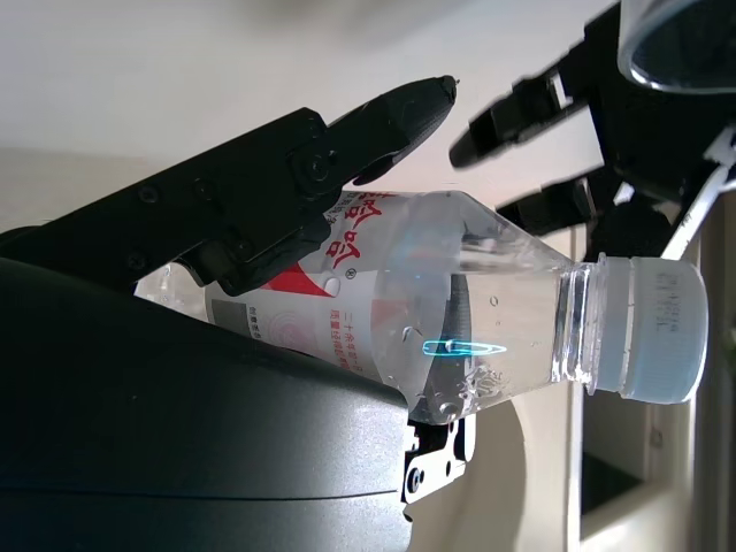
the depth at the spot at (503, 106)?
approx. 9.6 inches
